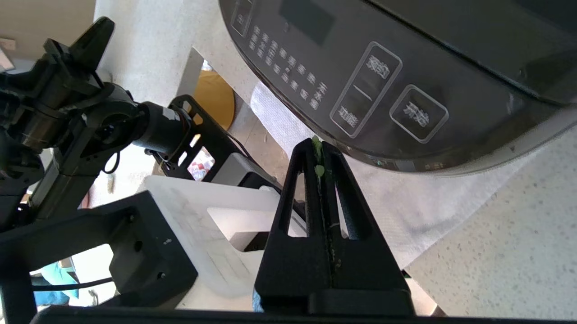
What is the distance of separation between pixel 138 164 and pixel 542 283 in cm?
80.4

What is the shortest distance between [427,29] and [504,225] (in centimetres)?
24.4

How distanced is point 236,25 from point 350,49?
0.101 meters

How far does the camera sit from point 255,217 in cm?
36.1

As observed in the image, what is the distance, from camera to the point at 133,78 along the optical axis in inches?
30.24

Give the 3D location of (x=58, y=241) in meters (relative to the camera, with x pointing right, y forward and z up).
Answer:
(-0.164, 0.205, -0.056)

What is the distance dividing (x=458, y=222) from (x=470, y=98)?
227 mm

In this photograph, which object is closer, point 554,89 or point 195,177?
point 554,89

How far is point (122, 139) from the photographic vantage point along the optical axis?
18.55 inches

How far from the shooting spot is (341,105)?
15.7cm

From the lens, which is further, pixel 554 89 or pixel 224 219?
pixel 224 219

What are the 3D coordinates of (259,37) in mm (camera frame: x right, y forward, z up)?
(-20, 192, 83)

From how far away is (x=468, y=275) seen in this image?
30.2 cm

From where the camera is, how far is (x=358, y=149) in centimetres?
15.5

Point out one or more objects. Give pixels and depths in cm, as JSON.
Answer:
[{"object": "button panel", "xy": [387, 95], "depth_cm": 13.8}]

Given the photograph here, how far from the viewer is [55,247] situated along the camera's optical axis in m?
0.206

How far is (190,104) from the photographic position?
0.575 m

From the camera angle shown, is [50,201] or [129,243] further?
[50,201]
